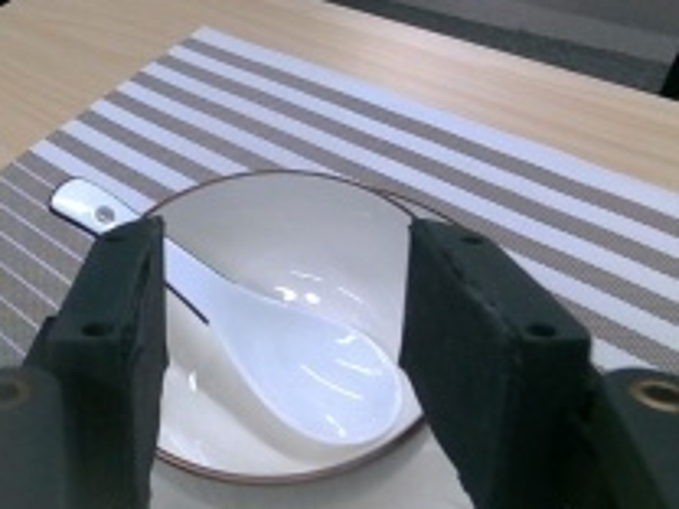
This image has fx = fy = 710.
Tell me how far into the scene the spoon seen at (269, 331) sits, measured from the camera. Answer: around 23.9 cm
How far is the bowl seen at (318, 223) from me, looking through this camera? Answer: around 25.5 cm
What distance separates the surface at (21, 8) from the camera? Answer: around 49.4 cm
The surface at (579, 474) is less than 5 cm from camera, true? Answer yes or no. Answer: no
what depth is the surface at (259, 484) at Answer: around 17.2 cm
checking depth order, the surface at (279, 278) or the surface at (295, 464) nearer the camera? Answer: the surface at (295, 464)
